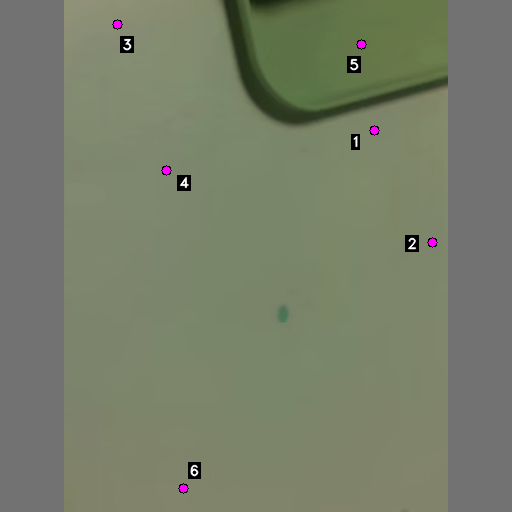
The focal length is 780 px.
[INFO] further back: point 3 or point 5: point 5
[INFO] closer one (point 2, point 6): point 6
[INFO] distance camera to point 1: 42.0 cm
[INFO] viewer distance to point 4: 36.6 cm
